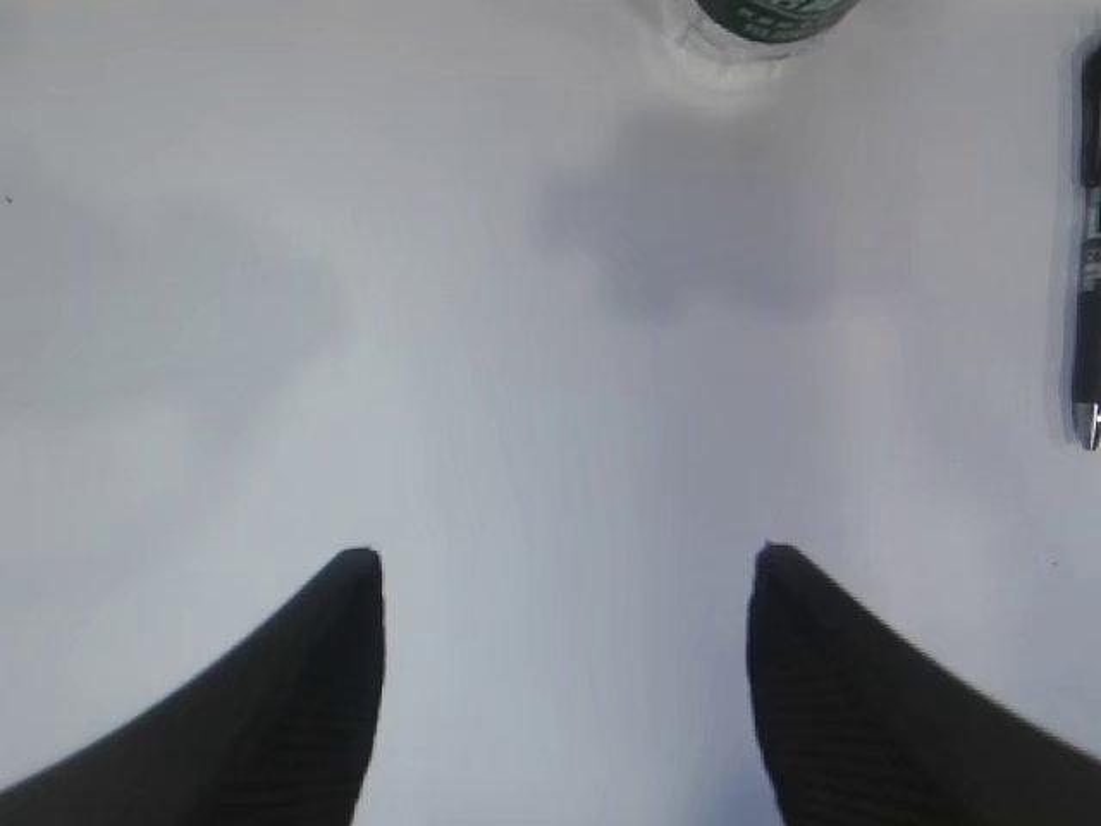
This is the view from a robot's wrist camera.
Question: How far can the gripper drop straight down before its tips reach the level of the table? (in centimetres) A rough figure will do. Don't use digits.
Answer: fifteen centimetres

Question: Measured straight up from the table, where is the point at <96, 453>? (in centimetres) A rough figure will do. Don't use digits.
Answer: zero centimetres

